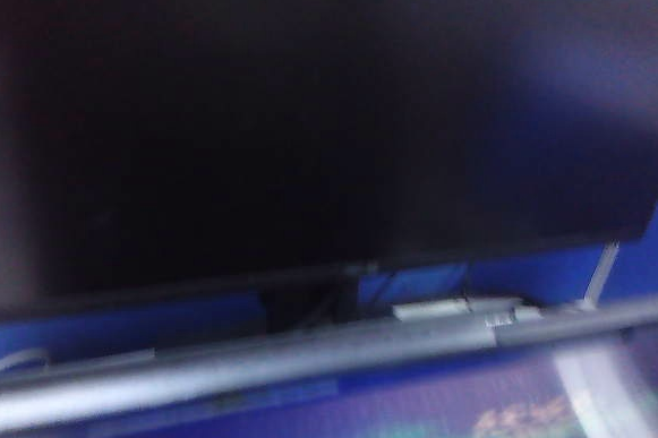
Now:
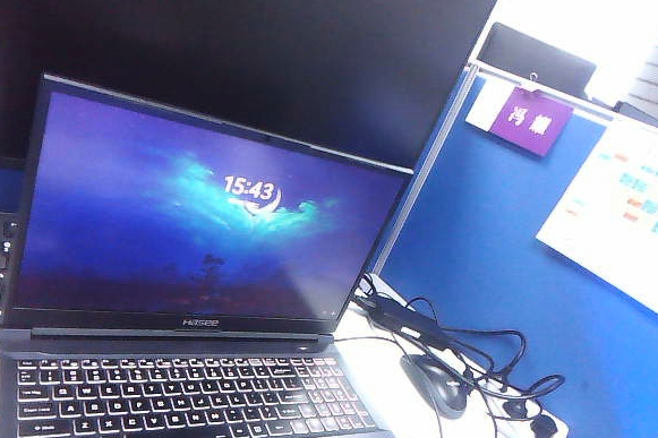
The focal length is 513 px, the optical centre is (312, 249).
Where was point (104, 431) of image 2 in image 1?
out of view
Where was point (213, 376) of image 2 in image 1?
out of view
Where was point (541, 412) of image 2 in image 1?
out of view
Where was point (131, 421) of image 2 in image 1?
out of view
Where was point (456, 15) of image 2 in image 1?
out of view
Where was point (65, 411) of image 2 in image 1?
out of view
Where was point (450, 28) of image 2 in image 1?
out of view
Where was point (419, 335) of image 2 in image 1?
out of view
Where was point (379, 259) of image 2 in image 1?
[595, 281]
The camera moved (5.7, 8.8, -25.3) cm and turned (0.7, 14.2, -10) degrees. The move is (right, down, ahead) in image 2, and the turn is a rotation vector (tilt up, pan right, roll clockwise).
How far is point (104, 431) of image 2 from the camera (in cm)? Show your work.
Same point in image 1: out of view, so can't triangulate
Depth by eye ≈ 41.1 cm
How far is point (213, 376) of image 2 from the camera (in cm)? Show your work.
Same point in image 1: out of view, so can't triangulate
Depth by eye ≈ 51.2 cm
